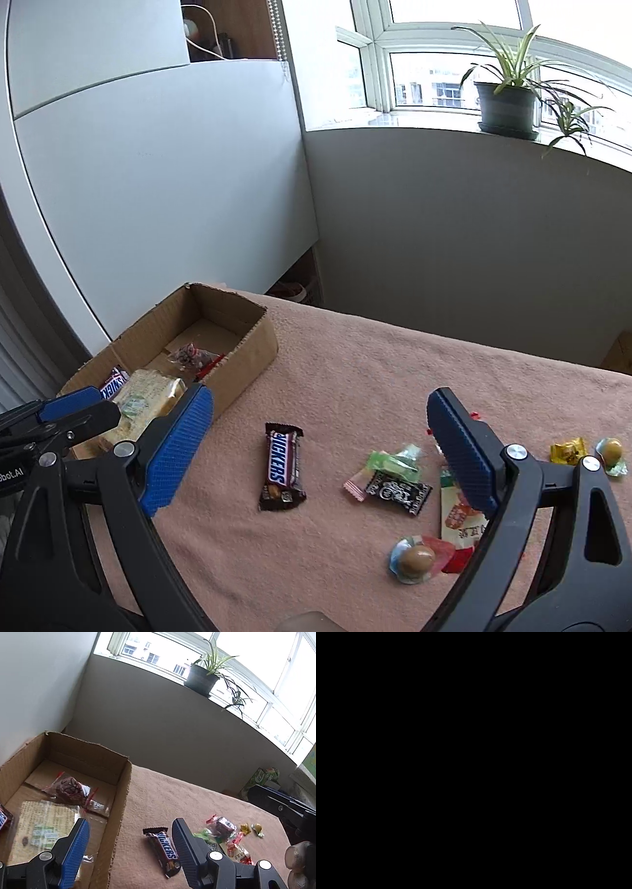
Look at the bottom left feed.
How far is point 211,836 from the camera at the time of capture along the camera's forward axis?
0.321 m

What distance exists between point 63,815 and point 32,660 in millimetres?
284

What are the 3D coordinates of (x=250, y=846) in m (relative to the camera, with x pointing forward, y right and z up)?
(0.354, 0.236, -0.202)

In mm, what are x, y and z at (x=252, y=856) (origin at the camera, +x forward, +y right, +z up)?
(329, 235, -215)

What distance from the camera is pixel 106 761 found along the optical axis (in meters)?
0.299

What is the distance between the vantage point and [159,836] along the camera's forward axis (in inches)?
9.83

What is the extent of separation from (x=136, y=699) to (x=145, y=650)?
0.841 m

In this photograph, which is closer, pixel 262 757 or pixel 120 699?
pixel 120 699

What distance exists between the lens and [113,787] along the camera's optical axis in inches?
12.31

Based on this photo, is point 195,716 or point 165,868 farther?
point 195,716

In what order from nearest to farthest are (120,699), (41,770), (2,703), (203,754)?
(2,703)
(41,770)
(120,699)
(203,754)

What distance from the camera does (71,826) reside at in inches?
6.81

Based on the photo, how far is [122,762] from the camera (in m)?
0.300

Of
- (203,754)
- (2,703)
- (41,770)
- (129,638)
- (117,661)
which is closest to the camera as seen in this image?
(2,703)

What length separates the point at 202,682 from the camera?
0.732 m

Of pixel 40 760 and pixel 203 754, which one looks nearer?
pixel 40 760

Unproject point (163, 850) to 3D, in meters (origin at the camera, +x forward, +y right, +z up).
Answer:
(0.234, 0.012, -0.130)

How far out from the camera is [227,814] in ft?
1.368

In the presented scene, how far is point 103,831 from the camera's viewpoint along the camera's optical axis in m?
0.229

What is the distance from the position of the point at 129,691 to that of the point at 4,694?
0.571 meters

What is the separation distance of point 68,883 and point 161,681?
75.9 centimetres

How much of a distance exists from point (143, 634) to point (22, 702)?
1321mm

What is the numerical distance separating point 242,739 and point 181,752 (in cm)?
36.0
